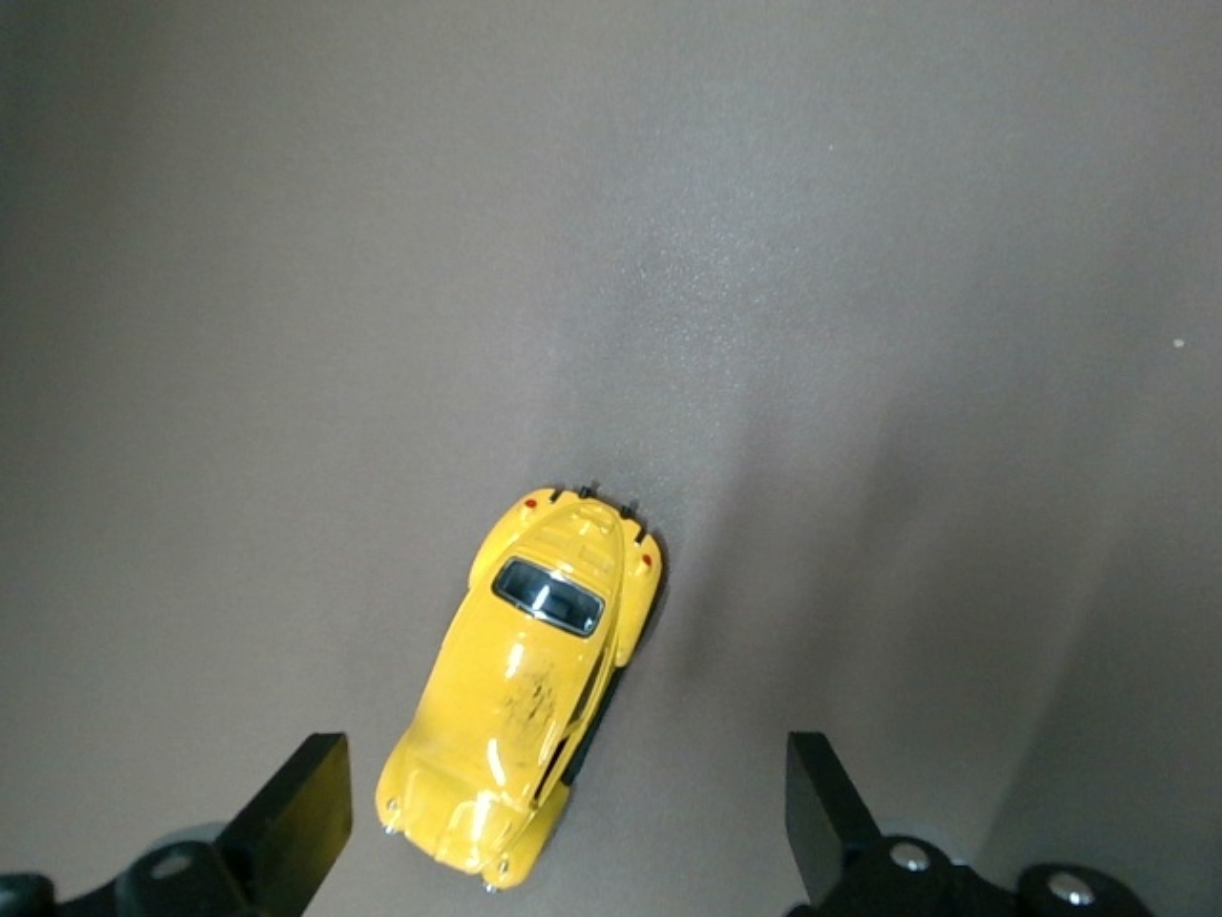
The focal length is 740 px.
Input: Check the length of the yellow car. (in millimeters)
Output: 101 mm
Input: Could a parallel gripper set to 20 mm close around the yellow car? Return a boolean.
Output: false
